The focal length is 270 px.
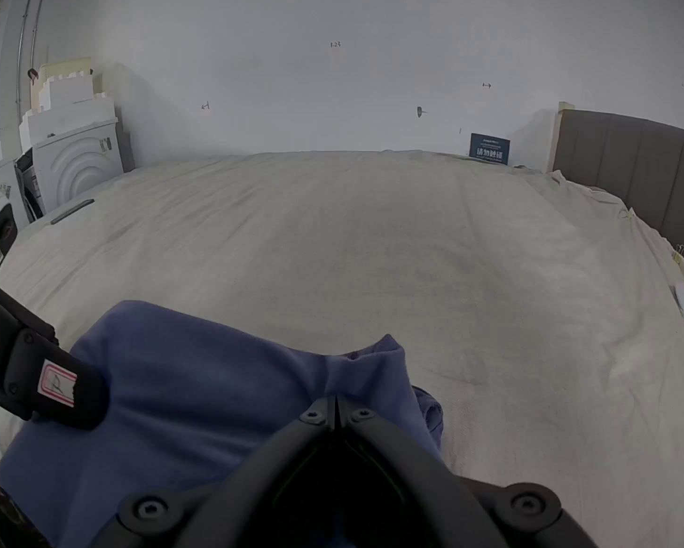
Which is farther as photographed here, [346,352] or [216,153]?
[216,153]

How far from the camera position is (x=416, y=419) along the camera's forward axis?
0.105m

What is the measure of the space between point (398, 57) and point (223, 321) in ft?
3.706

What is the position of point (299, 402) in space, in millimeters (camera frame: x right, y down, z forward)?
(-22, 66, 126)

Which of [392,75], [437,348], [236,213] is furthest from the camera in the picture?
[392,75]

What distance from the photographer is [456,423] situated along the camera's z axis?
5.05 inches

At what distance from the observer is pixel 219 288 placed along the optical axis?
0.227 m

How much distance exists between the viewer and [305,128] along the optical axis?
1036 mm

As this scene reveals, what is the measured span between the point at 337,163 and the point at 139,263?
1.803 ft

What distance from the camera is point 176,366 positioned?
133 mm

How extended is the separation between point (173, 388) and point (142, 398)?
27mm

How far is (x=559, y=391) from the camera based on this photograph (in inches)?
5.18

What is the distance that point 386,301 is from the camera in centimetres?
21.4

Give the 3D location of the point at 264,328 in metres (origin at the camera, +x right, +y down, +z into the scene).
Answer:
(-0.057, 0.040, 0.191)

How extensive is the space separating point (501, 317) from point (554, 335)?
5.2 centimetres

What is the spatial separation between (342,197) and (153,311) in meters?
0.328

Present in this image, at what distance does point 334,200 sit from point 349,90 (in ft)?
2.673

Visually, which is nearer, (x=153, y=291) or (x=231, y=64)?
(x=153, y=291)

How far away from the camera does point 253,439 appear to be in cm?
11.8

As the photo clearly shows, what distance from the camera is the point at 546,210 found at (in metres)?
0.388

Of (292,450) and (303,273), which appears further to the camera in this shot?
(303,273)

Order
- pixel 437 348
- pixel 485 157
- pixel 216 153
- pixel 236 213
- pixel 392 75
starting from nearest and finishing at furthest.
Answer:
1. pixel 437 348
2. pixel 236 213
3. pixel 392 75
4. pixel 485 157
5. pixel 216 153

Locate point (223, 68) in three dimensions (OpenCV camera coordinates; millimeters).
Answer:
(-540, -947, 917)
